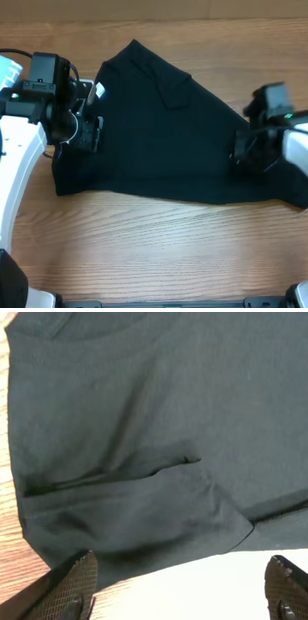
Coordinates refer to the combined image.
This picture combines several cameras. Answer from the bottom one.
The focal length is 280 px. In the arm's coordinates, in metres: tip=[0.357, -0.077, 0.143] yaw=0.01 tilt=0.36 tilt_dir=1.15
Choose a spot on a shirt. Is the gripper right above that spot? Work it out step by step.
Shirt: pixel (233, 423)
Going straight down, the gripper lands at: (155, 482)
Gap right in the image ≈ 0.070 m
Gap up in the image ≈ 0.052 m
Image right, in the arm's axes = (cos(yaw), sin(yaw)) = (cos(0.01), sin(0.01)) = (1.000, 0.010)
Image up, in the arm's axes = (-sin(yaw), cos(yaw)) = (-0.010, 1.000)
Move = gap right × image right + gap up × image up = 0.070 × (1.000, 0.010) + 0.052 × (-0.010, 1.000) = (0.069, 0.053) m
Goal = tip + move = (0.357, -0.077) + (0.069, 0.053) = (0.426, -0.024) m
Distance to move = √(0.069² + 0.053²) = 0.087 m
Lined up (within 0.02 m)? 0.087 ≥ 0.02, so no
